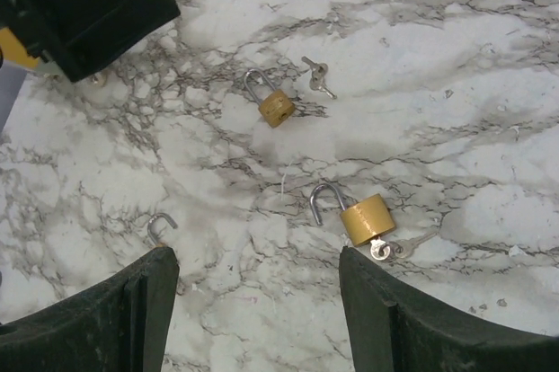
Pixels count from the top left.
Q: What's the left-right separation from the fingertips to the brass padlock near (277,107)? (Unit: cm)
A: right by 1.3 centimetres
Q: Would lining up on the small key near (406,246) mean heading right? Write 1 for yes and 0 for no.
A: 1
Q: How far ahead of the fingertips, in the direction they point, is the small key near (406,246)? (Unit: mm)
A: about 90 millimetres
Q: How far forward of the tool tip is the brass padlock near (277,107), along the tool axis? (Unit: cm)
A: about 23.3 centimetres
